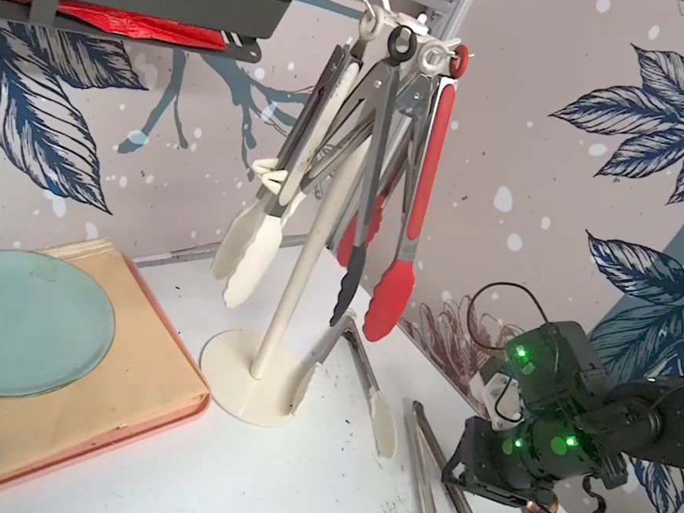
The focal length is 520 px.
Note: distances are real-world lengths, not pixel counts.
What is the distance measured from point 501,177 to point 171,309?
1.648 feet

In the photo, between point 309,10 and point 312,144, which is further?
point 309,10

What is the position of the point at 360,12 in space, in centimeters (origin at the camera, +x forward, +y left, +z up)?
(76.7, -2.2, 31.8)

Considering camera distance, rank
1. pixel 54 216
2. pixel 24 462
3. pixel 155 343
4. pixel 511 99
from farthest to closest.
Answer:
pixel 511 99 → pixel 54 216 → pixel 155 343 → pixel 24 462

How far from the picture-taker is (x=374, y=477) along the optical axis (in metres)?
0.60

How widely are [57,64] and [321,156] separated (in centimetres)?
31.6

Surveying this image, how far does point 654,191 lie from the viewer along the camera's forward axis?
67.6 centimetres

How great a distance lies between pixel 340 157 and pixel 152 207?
38.4cm

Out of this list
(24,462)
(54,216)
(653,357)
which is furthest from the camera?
(653,357)

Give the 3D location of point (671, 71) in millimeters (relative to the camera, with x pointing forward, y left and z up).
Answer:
(654, -375, 196)

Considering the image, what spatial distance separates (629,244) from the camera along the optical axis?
699mm

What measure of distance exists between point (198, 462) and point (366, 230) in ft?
0.91

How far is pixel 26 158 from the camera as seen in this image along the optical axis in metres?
0.57

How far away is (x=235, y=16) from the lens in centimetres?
43.0

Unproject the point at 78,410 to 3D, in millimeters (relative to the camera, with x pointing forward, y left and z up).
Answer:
(480, 257, -140)

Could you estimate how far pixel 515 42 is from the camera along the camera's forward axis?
76.8cm

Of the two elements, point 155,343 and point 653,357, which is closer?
point 155,343

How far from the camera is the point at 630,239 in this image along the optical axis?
69.8 centimetres

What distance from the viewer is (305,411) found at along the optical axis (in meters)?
0.63

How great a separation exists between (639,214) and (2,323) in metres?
0.75

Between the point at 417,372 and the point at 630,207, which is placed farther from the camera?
the point at 417,372

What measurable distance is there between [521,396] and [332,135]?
285mm

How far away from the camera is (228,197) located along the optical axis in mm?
826
